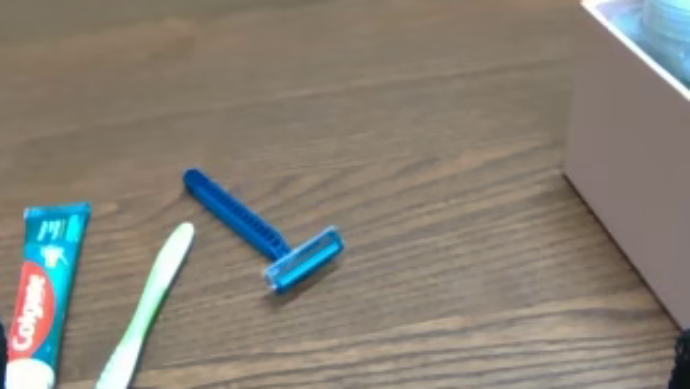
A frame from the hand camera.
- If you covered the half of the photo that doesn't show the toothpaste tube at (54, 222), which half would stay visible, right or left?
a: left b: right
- a
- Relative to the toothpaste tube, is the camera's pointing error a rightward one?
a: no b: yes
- b
